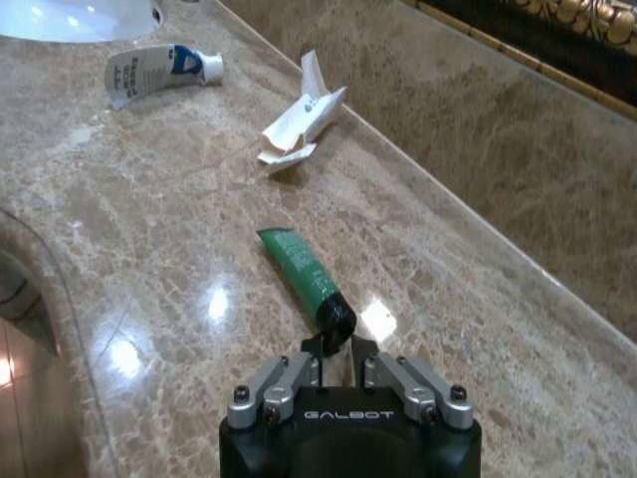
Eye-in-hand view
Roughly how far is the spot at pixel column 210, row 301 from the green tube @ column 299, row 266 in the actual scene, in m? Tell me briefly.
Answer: About 0.066 m apart.
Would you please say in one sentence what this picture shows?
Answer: A robot gripper reaches toward a green tube with a black cap on a brown marble-patterned counter, with a white tube and a crumpled white piece of paper or card further back.
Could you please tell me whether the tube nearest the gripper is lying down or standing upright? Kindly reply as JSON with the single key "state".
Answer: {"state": "lying down"}
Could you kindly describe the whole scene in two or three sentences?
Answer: The view looks down over a gripper onto a shiny, brown marble-patterned counter that reflects bright lights. A green tube with a black cap lies right in front of the gripper, while a crumpled white piece of paper or card and a white tube with a white cap lie further away. A matching stone surface rises along the right side, with an ornate gold and dark trim in the top right corner.
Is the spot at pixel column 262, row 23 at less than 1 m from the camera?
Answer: Yes
